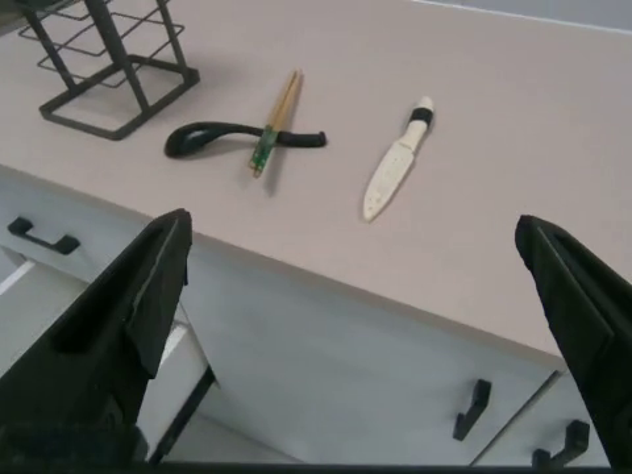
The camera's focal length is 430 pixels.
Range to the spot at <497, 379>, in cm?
Approximately 39.6cm.
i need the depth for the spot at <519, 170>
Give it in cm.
Approximately 48.3cm.
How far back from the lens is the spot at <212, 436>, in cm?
Approximately 103.6cm.
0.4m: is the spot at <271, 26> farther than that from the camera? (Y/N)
Y.
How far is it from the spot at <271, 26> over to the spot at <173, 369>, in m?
Approximately 0.585m.
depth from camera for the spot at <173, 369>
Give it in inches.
Approximately 25.6in.
